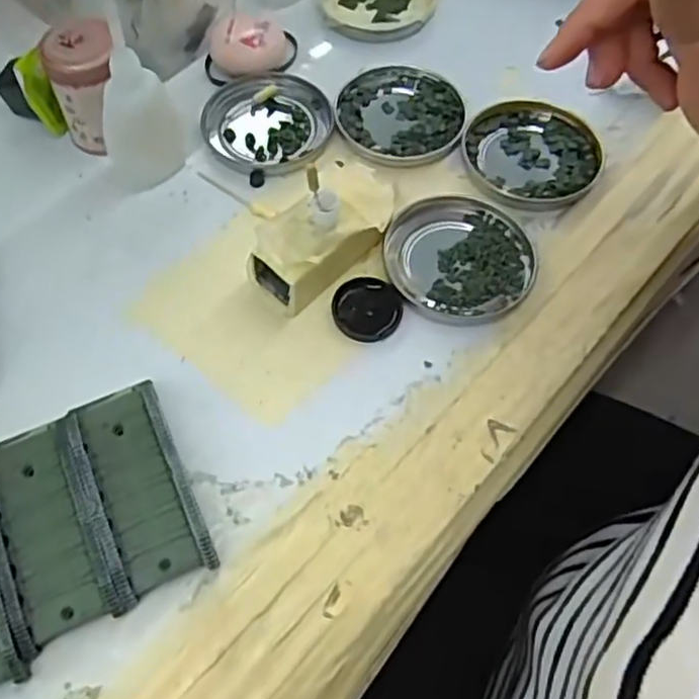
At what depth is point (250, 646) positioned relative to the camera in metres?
0.273

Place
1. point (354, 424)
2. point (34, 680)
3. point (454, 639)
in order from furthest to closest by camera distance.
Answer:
point (454, 639), point (354, 424), point (34, 680)

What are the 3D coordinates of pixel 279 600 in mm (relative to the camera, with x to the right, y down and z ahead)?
(-31, 106, 286)

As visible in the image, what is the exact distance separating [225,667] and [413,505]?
106mm

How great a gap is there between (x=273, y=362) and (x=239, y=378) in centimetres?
2.0

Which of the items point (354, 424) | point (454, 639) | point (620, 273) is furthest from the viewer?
point (454, 639)

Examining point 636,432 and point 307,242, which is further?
point 636,432

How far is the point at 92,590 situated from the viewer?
0.274 meters

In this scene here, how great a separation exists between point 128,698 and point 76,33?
1.095 ft

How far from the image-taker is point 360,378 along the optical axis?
0.341 m

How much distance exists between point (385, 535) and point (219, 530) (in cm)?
7.5

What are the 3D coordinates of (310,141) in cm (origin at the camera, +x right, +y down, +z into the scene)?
(-2.6, -12.8, 41.1)

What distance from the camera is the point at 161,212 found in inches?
14.98

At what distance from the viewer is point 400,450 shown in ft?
1.069

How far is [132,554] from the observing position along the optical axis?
28.1 centimetres

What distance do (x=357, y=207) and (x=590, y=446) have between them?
1.033 feet

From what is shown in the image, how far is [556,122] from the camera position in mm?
425

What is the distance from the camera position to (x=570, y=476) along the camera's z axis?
553 mm

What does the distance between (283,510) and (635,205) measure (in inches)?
10.30

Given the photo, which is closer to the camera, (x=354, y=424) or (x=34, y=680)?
(x=34, y=680)

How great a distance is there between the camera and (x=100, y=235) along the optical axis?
36.9cm

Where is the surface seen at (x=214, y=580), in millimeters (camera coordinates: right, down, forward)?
(-60, 100, 289)

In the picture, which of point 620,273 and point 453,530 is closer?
point 453,530
